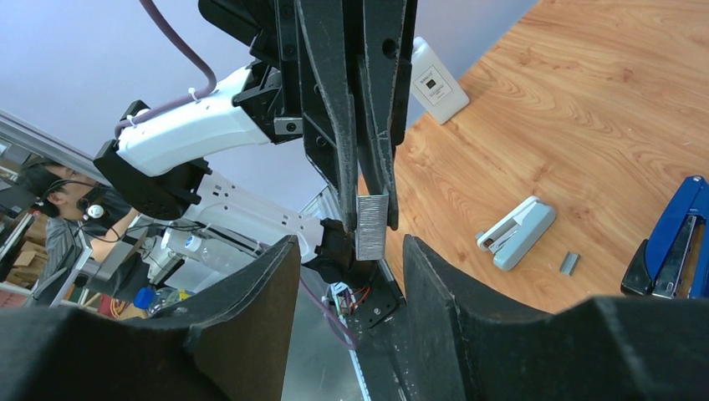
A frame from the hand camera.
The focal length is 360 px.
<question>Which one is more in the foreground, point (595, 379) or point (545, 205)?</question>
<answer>Point (595, 379).</answer>
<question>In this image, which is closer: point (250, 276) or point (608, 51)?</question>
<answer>Point (250, 276).</answer>
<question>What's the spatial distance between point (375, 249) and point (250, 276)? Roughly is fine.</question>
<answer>7 centimeters.</answer>
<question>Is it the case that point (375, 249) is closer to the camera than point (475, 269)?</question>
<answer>Yes.</answer>
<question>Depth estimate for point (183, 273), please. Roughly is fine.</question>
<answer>89 centimeters.</answer>
